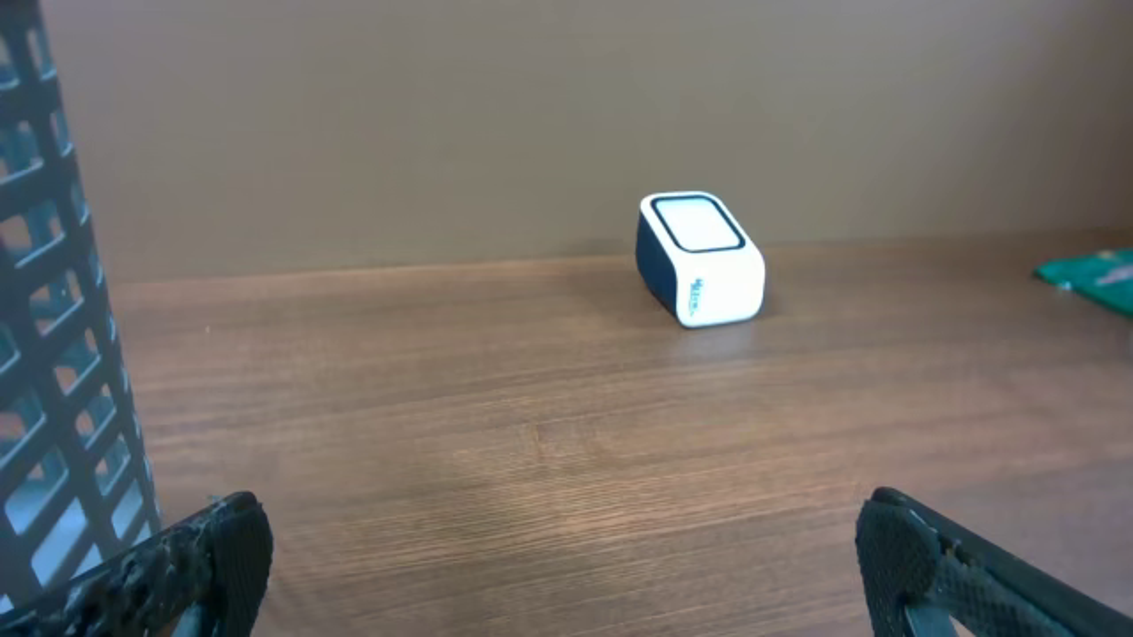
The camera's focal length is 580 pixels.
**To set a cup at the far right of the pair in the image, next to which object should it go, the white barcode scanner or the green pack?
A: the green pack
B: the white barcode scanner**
A

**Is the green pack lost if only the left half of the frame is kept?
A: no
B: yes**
B

